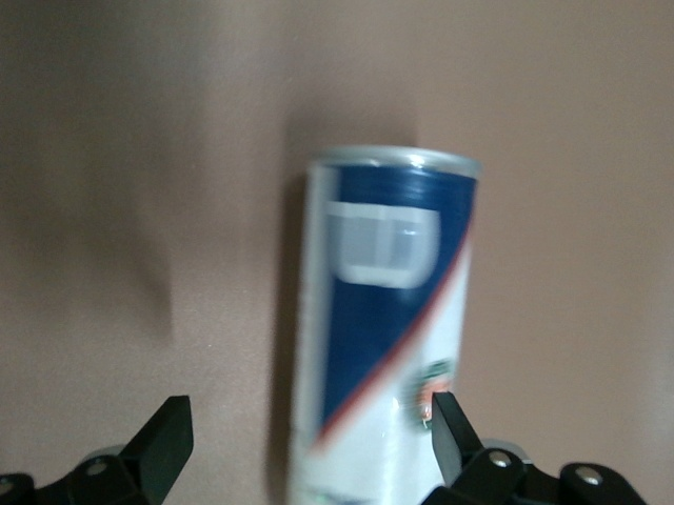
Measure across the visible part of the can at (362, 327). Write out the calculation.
Actual span ≈ 7.6 cm
Edge pixels: (299, 320), (460, 338)
Span in the image = √((460 - 299)² + (338 - 320)²) = 162 px
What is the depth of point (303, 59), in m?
0.202
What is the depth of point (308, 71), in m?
0.204
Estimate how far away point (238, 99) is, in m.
0.194
